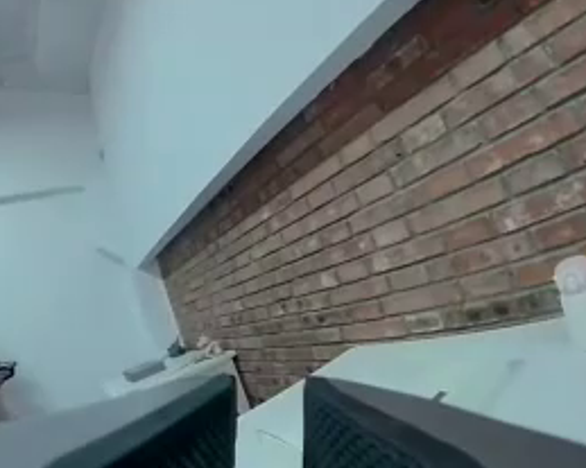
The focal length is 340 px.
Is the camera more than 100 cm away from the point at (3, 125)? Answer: yes
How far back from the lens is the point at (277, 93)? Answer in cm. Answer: Looks like 83.0 cm.
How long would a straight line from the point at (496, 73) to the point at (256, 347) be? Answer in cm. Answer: About 130.6 cm.
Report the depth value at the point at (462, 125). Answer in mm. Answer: It's roughly 646 mm from the lens.
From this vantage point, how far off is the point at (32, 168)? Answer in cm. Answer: Close to 206.5 cm.
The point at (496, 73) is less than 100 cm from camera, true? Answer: yes
